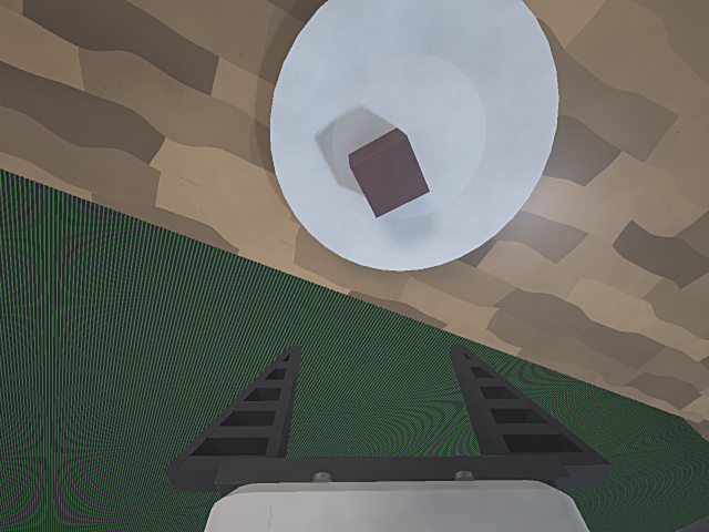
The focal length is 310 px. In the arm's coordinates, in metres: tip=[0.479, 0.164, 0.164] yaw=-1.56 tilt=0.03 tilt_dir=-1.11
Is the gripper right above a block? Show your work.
Block: pixel (388, 172)
Going straight down, the gripper lands at: (355, 192)
Error right in the image: about 0.024 m
Error up in the image: about 0.032 m
Image right, in the arm's axes = (cos(yaw), sin(yaw)) = (cos(-1.56), sin(-1.56)) = (0.011, -1.000)
Image up, in the arm's axes = (-sin(yaw), cos(yaw)) = (1.000, 0.011)
Move = error right * image right + error up * image up = 0.024 * (0.011, -1.000) + 0.032 * (1.000, 0.011) = (0.032, -0.024) m
Target = tip + move = (0.479, 0.164) + (0.032, -0.024) = (0.511, 0.140) m
Distance to move = sqrt(0.032^2 + (-0.024)^2) = 0.040 m
Lined up (within 0.02 m)? 0.040 >= 0.02, so no
